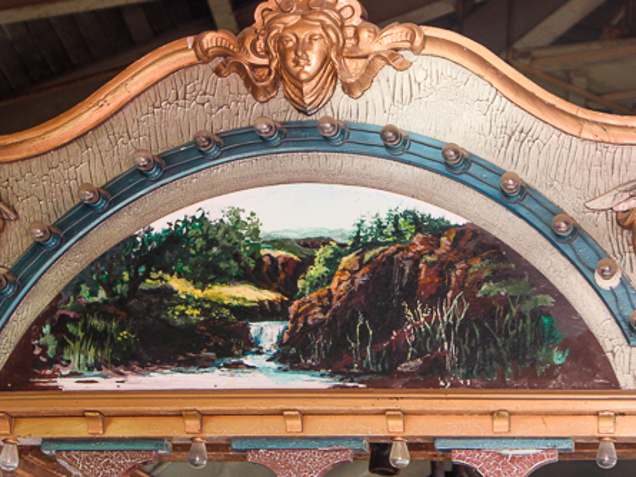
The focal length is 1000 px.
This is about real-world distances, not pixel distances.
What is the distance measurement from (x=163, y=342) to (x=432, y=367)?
896mm

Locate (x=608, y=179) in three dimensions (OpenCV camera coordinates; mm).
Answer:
(915, -187, 3148)

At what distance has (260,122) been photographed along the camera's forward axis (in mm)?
3225

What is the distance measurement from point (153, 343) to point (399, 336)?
82cm

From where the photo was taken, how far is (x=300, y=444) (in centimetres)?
322

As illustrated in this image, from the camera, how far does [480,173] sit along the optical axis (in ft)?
10.5

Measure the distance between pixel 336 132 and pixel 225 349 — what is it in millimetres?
804

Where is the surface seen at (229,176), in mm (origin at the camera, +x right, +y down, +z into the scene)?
(-298, -209, 3356)

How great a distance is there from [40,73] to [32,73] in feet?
0.22

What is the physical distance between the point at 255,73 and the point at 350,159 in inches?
16.8

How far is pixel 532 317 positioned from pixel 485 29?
329 centimetres

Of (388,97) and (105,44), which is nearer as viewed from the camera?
(388,97)

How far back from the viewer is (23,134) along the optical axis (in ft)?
11.3

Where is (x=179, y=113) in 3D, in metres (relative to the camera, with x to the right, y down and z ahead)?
(-0.47, -0.42, 3.36)

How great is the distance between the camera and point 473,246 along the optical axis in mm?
3198

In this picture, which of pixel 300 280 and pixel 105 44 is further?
pixel 105 44

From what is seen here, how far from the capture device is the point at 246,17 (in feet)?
20.0

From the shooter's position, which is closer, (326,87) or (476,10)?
(326,87)

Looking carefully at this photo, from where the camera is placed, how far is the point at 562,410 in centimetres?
305

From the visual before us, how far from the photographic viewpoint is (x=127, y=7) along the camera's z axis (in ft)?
19.7

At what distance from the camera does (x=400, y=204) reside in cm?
325
